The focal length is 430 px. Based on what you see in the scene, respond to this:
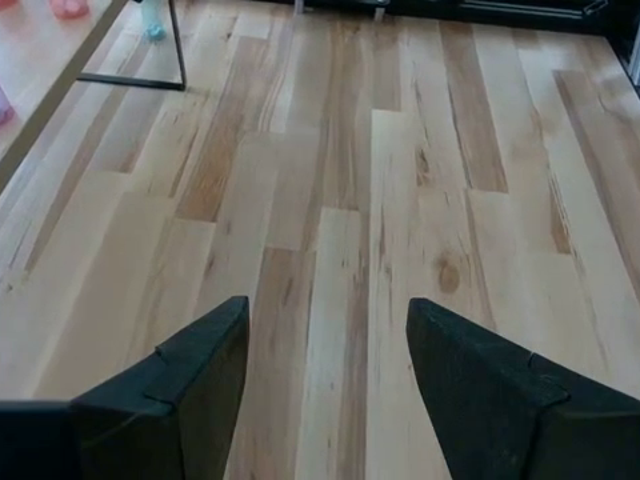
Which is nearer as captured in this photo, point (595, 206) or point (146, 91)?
point (595, 206)

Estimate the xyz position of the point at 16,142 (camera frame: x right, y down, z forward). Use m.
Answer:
(-0.154, -0.050, 0.210)

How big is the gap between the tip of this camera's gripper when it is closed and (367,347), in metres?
0.222

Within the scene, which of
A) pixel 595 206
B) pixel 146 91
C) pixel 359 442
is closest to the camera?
pixel 359 442

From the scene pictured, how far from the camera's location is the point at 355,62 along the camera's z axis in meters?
0.521

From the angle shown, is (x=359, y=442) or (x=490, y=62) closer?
(x=359, y=442)

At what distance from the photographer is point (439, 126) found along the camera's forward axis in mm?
468

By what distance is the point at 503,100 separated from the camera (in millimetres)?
503

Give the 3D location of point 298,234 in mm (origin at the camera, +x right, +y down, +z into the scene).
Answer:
(-20, -5, 373)

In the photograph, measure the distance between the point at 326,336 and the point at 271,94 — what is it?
28.4cm

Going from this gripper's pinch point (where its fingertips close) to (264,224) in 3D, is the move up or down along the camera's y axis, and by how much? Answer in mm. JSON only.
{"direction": "up", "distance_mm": 33}

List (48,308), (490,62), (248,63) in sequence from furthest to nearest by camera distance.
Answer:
(490,62) → (248,63) → (48,308)

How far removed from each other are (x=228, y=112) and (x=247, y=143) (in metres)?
0.050

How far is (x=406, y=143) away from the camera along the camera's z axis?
44.8cm

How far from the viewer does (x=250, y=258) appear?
355mm

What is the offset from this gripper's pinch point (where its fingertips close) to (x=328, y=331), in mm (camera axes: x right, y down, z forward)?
(2, 49, 216)

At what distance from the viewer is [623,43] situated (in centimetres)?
57.6

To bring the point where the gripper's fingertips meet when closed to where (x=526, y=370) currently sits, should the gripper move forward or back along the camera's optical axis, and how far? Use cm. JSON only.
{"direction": "back", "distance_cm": 3.9}

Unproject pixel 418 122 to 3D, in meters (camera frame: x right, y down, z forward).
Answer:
(0.104, -0.126, 0.468)

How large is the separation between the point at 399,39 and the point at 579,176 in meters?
0.274

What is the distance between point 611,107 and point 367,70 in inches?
11.18

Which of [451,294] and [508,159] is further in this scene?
[508,159]

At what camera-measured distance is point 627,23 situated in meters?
0.574

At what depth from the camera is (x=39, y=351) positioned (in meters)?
0.295

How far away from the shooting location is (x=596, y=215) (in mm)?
415

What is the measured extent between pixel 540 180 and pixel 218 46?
0.393 metres

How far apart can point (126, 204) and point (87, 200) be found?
0.115 ft
